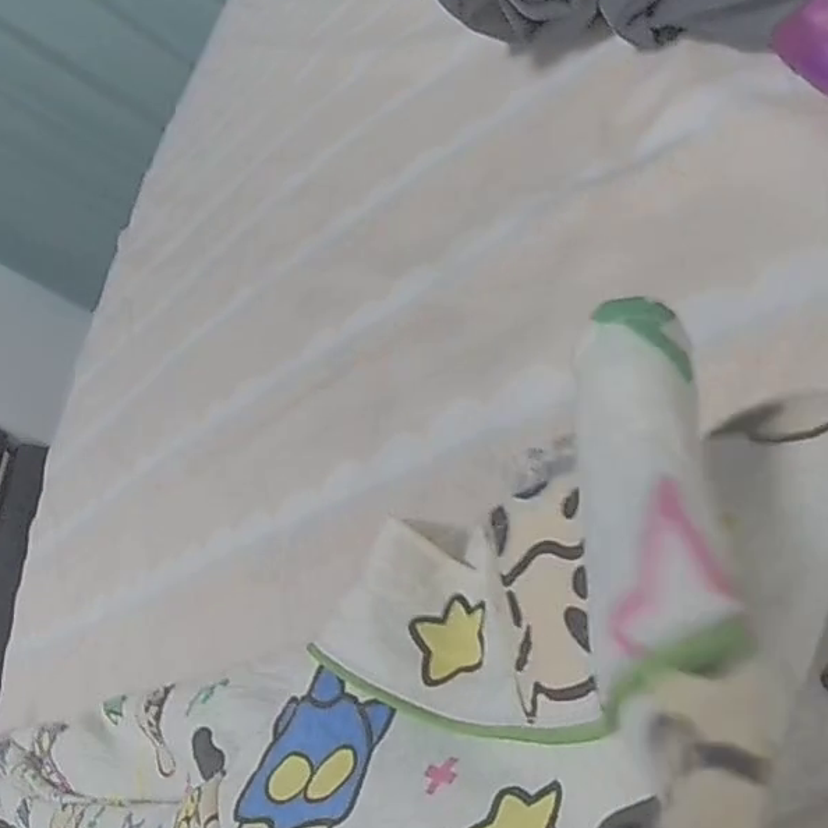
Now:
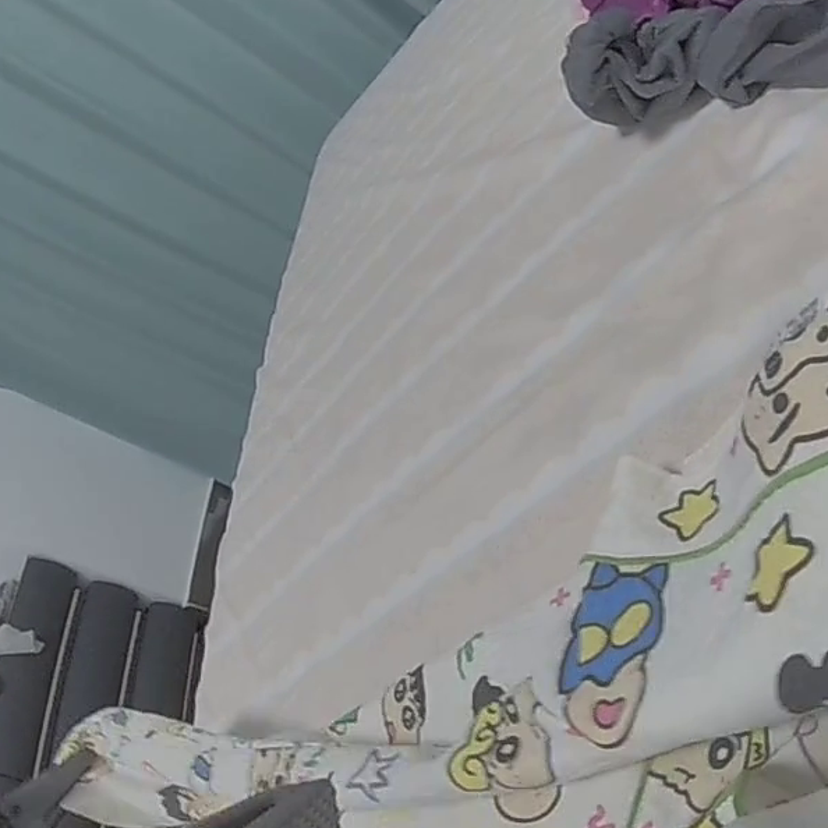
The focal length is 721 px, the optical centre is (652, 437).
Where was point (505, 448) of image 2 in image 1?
[305, 428]
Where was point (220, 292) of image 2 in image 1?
[121, 121]
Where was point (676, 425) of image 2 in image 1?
[476, 471]
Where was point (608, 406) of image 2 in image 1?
[412, 415]
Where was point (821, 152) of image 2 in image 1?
[721, 144]
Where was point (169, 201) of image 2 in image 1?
[76, 19]
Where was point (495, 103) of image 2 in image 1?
out of view
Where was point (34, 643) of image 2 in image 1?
out of view
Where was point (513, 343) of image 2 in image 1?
[339, 293]
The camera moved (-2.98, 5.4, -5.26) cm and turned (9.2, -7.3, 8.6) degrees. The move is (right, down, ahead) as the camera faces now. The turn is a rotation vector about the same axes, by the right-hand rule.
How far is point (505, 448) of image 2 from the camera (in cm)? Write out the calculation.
Same point in image 1: (305, 428)
Lens distortion: too large to triangulate
Estimated depth: about 33.6 cm
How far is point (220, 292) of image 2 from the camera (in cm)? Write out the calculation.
Same point in image 1: (121, 121)
Lens distortion: too large to triangulate
Estimated depth: about 171.1 cm
